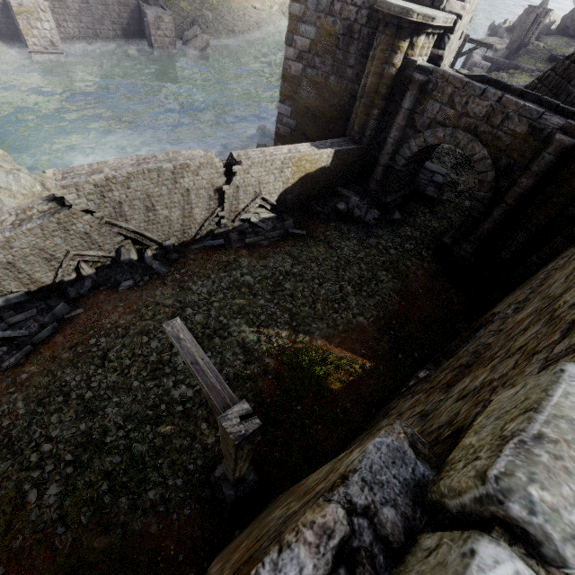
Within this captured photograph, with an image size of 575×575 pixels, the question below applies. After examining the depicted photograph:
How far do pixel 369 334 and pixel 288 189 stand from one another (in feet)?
20.1

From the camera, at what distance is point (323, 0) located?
10.2 meters

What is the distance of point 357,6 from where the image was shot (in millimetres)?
9938

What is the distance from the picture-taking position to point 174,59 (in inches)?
1066

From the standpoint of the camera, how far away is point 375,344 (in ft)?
28.1

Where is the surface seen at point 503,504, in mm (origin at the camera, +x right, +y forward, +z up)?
(542, 722, -545)

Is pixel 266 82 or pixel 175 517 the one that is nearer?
pixel 175 517

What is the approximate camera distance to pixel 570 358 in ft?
4.18

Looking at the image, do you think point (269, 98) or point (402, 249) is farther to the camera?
point (269, 98)

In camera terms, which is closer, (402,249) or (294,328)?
(294,328)

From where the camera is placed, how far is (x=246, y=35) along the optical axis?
1251 inches

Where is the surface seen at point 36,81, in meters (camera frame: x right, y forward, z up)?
(-18.71, 21.42, 15.36)

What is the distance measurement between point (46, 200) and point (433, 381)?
10230 millimetres

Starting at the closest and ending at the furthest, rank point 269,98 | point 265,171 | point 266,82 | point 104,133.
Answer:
point 265,171
point 104,133
point 269,98
point 266,82

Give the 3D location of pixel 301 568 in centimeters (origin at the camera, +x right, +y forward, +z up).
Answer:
(4, 85, -83)

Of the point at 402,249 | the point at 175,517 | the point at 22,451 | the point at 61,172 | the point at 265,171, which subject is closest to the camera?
the point at 175,517

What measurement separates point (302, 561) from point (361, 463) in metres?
0.36

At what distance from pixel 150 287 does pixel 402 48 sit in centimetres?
1091

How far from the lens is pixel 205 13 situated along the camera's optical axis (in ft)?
102

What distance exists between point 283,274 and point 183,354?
23.0 ft

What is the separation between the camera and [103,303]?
8664 mm

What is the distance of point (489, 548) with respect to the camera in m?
0.67

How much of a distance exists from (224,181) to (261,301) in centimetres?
419
